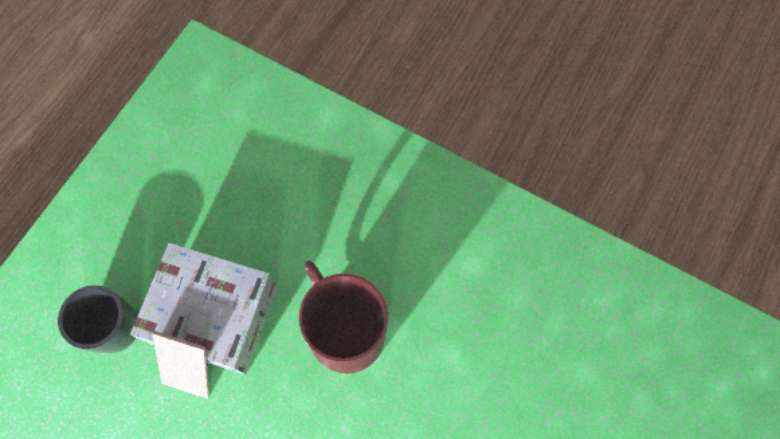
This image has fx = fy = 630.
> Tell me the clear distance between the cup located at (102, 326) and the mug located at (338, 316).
19.3 cm
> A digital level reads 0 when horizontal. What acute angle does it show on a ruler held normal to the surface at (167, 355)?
28 degrees
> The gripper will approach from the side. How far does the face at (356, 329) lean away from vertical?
90 degrees
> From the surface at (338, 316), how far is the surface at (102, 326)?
27.4 cm
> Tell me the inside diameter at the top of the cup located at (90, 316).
6.0 cm
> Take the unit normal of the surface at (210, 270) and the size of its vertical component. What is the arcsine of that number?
90 degrees
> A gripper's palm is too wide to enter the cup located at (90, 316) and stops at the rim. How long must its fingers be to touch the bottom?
6.2 cm
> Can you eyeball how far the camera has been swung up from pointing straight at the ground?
20 degrees
